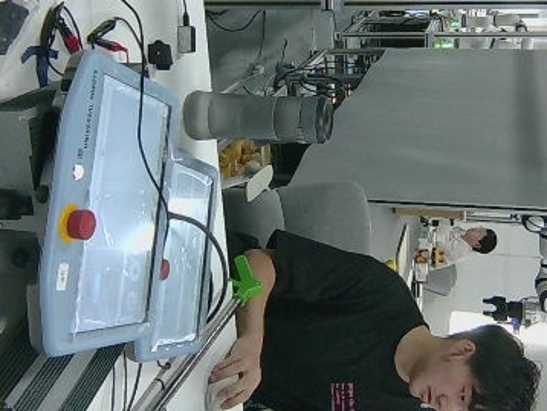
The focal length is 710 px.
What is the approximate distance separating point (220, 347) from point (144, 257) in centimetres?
52.2

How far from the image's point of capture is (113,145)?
2.591ft

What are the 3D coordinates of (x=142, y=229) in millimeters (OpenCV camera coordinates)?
(-156, 28, 872)

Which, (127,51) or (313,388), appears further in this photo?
(313,388)

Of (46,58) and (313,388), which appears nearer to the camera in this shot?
(46,58)

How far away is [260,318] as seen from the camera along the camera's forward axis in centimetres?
139.5

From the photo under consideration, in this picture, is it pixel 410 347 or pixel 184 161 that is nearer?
pixel 184 161

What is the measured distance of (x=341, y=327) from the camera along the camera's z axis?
59.36 inches

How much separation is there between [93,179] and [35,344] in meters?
0.171

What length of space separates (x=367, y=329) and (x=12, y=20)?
1.010m

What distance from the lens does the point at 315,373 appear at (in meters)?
1.515

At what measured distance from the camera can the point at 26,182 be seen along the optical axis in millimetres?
702

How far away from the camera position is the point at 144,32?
101.2 centimetres

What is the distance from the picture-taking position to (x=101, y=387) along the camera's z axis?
95.6cm

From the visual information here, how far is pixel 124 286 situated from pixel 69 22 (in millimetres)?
314

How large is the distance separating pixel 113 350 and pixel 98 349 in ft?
0.192

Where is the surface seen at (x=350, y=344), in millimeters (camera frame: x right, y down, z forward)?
(162, 289, 1500)

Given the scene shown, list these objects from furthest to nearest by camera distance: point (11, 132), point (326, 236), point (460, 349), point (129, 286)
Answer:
point (326, 236), point (460, 349), point (129, 286), point (11, 132)

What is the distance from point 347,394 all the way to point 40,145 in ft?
3.261

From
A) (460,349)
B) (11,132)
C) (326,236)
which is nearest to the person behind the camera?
(11,132)

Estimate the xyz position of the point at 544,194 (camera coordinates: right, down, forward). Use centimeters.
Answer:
(79.6, -2.9, 202.6)

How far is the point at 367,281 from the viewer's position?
152.6 centimetres

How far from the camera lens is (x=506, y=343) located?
4.506 ft
